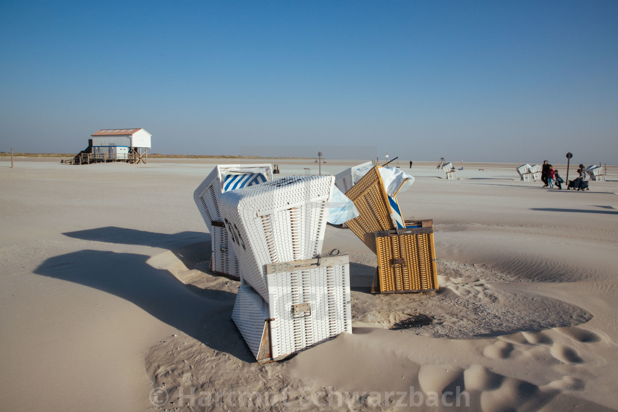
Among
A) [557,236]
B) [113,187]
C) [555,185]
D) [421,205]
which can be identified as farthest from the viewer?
[555,185]

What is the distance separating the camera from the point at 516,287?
570cm

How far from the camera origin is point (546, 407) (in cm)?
279

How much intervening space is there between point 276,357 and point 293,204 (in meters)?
1.42

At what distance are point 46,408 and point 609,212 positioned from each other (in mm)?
15754

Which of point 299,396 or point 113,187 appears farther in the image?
point 113,187

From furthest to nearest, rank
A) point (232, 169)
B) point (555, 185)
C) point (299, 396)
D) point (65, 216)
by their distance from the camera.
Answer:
point (555, 185) → point (65, 216) → point (232, 169) → point (299, 396)

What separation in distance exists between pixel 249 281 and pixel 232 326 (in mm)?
590

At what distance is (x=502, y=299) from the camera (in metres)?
5.22

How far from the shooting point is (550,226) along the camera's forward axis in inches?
410

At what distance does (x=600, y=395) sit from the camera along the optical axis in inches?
114

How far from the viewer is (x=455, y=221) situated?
36.8 feet

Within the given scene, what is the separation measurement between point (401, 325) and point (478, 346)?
1.05m

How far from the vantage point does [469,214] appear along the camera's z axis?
40.7 feet

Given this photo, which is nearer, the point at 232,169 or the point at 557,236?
the point at 232,169

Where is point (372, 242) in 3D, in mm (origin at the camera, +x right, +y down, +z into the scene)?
(944, 540, 5695)

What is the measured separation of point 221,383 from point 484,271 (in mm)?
5197

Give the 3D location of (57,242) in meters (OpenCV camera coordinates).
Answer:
(-5.09, 0.74, 7.79)

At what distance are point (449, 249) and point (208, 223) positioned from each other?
4.87m

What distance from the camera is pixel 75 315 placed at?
14.1ft

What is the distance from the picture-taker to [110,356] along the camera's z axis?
3602mm

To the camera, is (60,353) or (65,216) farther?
(65,216)

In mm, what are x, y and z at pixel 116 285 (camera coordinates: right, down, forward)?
(-2653, 1096, 5305)
